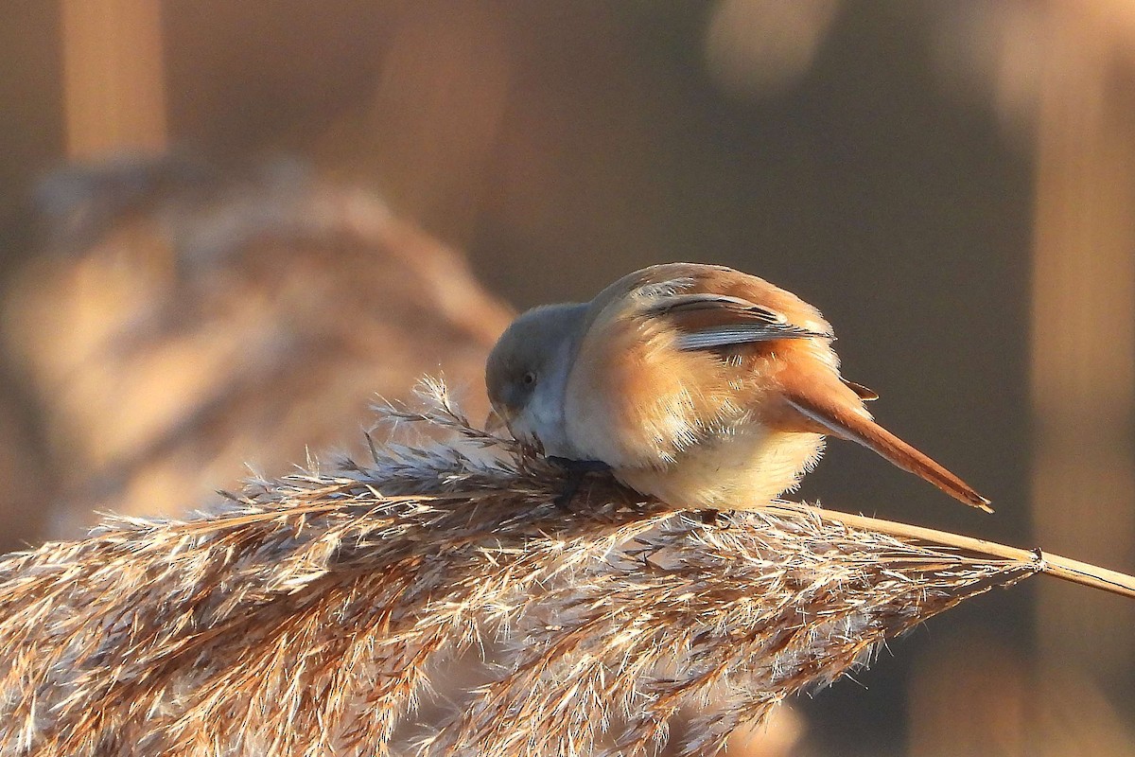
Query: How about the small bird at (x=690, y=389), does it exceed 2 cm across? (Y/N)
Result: Y
